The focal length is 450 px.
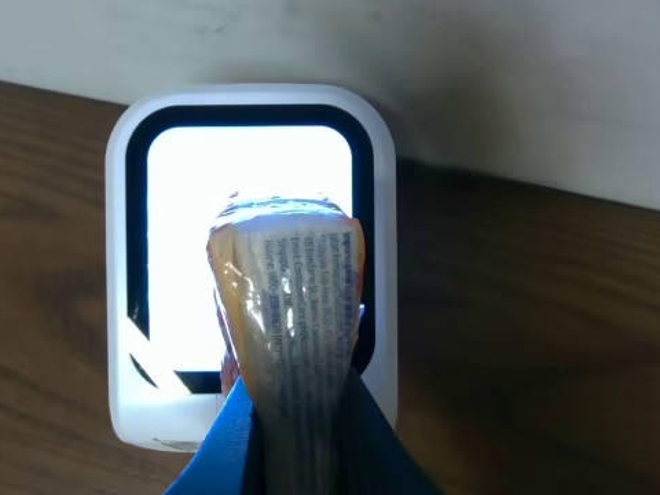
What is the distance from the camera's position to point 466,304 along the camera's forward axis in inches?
8.47

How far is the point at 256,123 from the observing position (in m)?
0.13

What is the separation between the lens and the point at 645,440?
0.669 ft

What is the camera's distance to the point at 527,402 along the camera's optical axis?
204 mm

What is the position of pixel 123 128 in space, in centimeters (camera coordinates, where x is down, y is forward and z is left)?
(-3.5, 12.6, 6.1)

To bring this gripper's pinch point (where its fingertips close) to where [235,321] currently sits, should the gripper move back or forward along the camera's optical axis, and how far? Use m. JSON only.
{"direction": "back", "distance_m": 0.017}

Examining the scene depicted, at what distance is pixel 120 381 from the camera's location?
0.403 feet

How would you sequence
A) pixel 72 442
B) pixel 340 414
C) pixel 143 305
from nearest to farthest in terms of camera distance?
pixel 340 414
pixel 143 305
pixel 72 442

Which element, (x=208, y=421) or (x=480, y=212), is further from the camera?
(x=480, y=212)

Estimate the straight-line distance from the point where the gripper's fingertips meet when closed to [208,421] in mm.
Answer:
42

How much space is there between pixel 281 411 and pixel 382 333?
0.187 feet

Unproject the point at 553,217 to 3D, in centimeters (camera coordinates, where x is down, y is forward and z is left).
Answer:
(-1.5, 23.4, -11.1)

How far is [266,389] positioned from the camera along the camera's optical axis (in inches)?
3.05

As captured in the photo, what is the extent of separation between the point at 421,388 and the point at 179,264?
12.6 centimetres

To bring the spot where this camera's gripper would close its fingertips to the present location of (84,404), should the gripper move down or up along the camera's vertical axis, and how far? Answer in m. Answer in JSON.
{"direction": "down", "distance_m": 0.034}

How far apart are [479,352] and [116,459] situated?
0.540 ft

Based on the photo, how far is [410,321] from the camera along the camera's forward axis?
0.21m

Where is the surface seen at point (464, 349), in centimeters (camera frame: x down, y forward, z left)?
(4.6, 20.8, -6.0)

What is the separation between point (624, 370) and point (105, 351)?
0.768 feet

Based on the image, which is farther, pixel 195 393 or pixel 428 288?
pixel 428 288

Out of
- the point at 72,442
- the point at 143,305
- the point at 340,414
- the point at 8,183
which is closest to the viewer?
the point at 340,414

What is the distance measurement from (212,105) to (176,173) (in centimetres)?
2.3

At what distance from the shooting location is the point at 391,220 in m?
0.13

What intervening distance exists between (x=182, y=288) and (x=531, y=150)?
18.1 centimetres

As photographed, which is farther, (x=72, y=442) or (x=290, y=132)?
(x=72, y=442)

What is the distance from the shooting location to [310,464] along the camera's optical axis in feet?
0.26

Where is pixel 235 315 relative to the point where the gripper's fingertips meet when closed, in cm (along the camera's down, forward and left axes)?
(-2.2, -1.7, 0.8)
